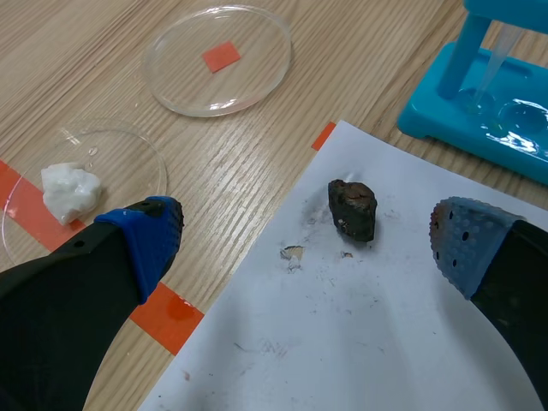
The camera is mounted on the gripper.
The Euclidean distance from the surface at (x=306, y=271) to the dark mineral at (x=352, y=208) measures 0.034 metres.
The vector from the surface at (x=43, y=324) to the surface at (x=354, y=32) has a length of 0.213 metres.
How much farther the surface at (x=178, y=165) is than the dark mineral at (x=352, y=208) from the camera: 0.045 metres.
